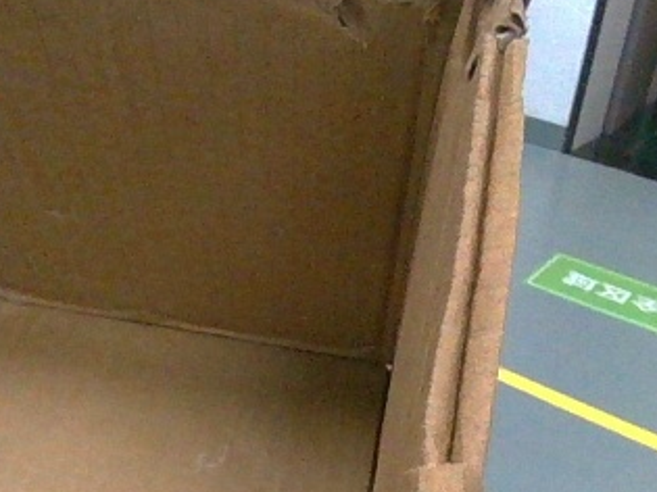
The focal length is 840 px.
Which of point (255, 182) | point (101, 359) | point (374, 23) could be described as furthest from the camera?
point (101, 359)

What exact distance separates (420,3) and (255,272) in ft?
0.406

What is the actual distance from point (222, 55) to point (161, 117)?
3.3cm

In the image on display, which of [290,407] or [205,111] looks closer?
[205,111]

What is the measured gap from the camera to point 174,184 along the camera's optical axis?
0.288 metres

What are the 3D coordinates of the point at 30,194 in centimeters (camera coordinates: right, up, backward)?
(-10.5, 1.7, -30.5)

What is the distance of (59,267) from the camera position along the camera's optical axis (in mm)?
332

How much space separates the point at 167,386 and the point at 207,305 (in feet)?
0.116

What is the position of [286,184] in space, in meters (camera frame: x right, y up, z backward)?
(-0.013, 0.019, -0.278)

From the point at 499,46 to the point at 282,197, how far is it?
0.129 m

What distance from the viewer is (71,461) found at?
0.304m

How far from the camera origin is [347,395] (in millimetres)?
326

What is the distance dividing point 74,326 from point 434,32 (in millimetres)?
197

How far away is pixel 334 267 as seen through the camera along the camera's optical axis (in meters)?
0.302

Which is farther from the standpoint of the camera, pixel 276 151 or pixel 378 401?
pixel 378 401

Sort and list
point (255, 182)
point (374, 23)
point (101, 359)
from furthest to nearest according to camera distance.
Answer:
point (101, 359) → point (255, 182) → point (374, 23)

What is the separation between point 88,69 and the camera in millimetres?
261

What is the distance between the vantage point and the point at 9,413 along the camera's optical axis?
0.318m

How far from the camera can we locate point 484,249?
0.125 m

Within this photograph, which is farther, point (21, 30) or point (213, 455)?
point (213, 455)

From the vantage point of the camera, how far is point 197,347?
34.1 centimetres

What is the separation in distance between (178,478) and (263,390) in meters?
0.049

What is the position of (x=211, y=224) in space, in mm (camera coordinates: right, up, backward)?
(-41, 7, -298)
